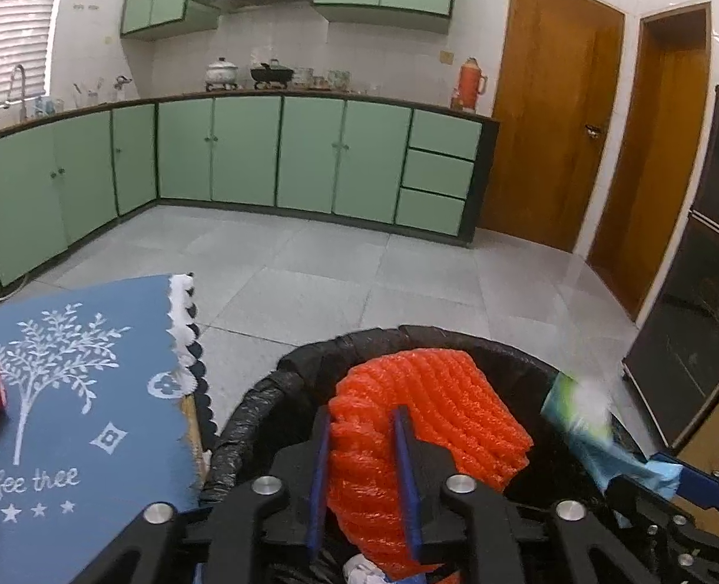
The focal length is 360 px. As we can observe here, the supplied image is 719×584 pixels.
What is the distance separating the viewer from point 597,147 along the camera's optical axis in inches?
79.42

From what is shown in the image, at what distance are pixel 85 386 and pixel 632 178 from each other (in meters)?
2.809

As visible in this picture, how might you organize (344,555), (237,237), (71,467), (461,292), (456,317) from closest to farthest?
1. (71,467)
2. (344,555)
3. (456,317)
4. (461,292)
5. (237,237)

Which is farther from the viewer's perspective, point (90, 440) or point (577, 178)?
point (577, 178)

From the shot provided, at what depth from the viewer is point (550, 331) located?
1.365 m

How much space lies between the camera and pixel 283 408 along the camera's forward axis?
24.1 cm

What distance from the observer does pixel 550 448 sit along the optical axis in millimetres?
285

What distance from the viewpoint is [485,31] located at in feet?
5.960

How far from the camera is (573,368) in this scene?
116.5 centimetres

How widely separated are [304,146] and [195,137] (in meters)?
0.734

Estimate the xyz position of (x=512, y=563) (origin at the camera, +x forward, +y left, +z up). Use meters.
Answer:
(0.046, -0.027, -0.048)

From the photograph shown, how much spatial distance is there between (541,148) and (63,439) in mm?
2664

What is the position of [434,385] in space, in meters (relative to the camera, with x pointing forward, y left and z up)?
(0.135, -0.029, -0.036)

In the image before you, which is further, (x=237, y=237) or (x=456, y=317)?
(x=237, y=237)

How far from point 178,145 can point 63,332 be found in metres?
2.145

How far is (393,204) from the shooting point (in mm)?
1974

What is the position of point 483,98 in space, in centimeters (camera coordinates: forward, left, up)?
(204.4, -80.4, 129.9)

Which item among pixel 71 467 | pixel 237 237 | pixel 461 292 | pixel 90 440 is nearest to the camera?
pixel 71 467

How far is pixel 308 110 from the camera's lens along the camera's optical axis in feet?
5.886

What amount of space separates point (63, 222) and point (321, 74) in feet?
5.411

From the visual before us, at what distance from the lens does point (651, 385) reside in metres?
0.929

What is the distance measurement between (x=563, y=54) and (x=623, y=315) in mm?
1762

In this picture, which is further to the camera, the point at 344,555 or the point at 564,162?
the point at 564,162
